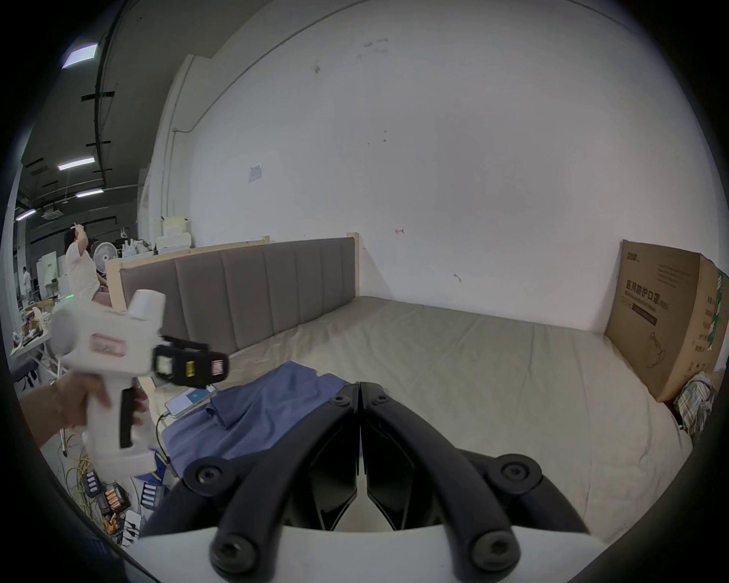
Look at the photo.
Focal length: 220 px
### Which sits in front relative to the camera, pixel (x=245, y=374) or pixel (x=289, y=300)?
pixel (x=245, y=374)

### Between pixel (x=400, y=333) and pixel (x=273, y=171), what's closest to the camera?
pixel (x=400, y=333)

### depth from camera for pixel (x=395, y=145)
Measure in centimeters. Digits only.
104.0

